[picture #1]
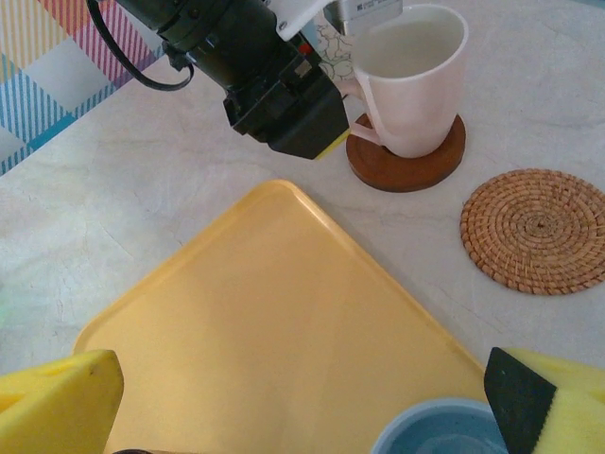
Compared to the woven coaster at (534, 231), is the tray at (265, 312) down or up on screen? down
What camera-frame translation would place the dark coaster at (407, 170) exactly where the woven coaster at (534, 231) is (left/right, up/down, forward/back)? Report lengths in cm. right 8.0 / down 5.5 / back 5.5
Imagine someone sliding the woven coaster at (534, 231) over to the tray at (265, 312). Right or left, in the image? left
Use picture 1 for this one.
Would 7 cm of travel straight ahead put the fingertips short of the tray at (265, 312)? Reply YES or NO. YES
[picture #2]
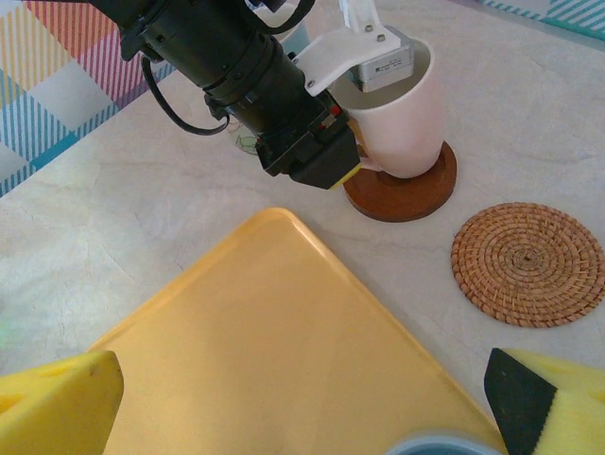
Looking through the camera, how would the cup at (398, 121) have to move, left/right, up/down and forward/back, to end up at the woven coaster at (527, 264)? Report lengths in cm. right 10.5 / down 10.8 / forward 1.3
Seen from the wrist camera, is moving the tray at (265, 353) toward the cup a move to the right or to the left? right
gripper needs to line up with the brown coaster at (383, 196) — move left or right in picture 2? right
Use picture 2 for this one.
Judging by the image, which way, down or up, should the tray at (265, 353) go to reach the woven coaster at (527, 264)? up
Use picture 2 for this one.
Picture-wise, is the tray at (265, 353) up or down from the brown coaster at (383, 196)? down
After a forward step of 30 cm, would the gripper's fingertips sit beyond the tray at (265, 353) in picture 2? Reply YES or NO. YES
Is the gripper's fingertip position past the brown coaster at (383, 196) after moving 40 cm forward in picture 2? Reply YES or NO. YES
